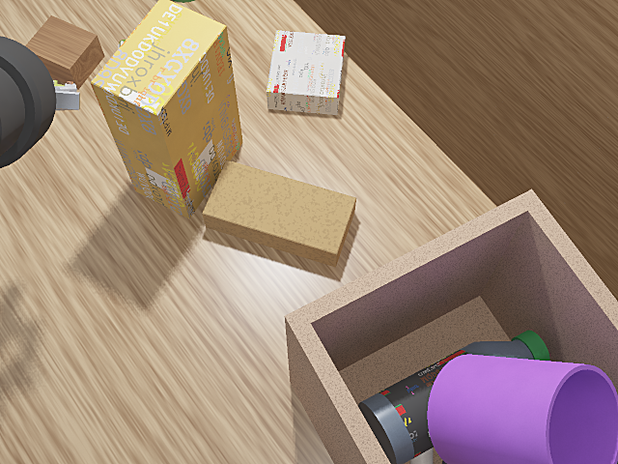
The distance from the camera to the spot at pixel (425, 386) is 55.4 centimeters.
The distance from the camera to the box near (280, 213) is 69.5 centimeters.
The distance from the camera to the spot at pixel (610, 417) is 48.9 centimeters.
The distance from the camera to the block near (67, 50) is 77.1 centimeters.
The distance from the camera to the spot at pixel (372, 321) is 57.7 centimeters.
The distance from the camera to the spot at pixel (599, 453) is 48.8 centimeters.
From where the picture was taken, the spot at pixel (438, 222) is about 72.5 centimeters away.
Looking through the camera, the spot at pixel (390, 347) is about 66.9 centimeters away.
